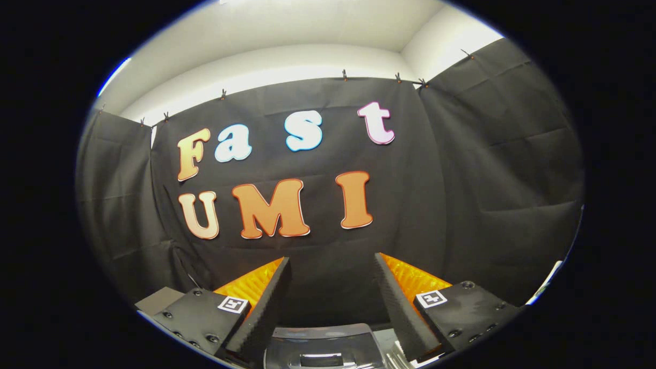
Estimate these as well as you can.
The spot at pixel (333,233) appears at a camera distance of 34.7 in.
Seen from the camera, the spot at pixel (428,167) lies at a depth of 36.0 in.
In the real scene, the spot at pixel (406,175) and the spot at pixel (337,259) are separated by 25.8 in, point to point.
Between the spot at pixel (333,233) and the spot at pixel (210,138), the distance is 39.7 in.
